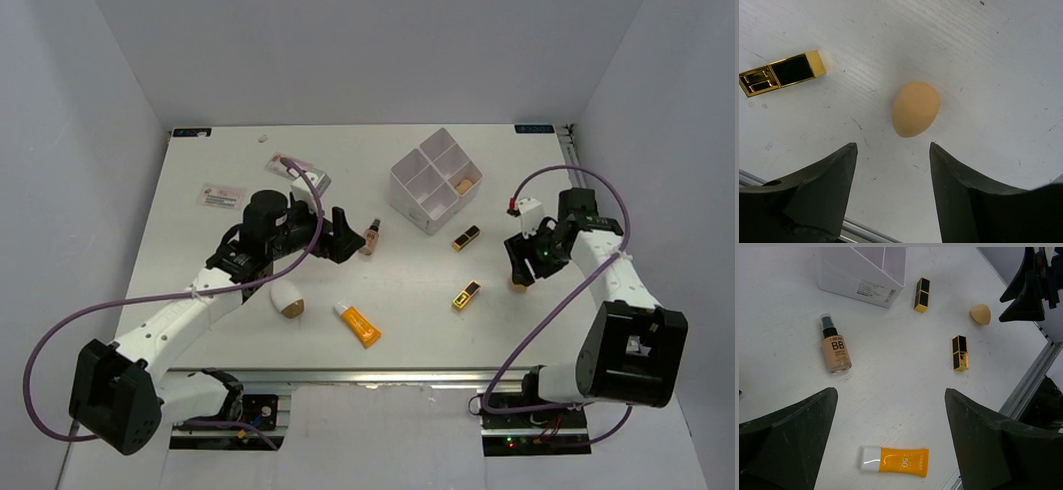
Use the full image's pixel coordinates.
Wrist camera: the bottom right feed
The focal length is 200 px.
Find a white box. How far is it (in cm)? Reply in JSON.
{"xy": [860, 277], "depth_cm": 32.2}
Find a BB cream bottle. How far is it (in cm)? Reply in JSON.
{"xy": [835, 345], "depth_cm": 30.7}
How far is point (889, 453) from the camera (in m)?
0.31
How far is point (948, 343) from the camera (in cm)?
43.9
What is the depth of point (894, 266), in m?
0.39
